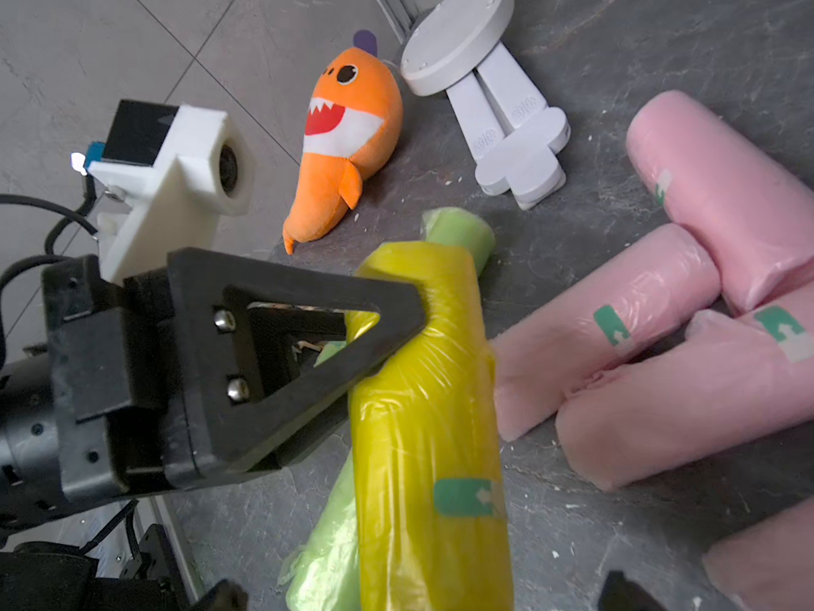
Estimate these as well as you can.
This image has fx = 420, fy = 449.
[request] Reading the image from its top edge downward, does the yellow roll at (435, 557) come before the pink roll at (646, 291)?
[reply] no
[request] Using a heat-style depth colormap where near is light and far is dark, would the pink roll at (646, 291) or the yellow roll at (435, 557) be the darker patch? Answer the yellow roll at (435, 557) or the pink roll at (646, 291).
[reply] the pink roll
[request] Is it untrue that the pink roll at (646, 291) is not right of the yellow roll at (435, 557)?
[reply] yes
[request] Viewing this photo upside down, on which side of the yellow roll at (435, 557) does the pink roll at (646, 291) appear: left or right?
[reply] left
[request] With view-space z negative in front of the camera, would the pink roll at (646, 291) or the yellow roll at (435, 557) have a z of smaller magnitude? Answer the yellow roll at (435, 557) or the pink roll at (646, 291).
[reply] the yellow roll
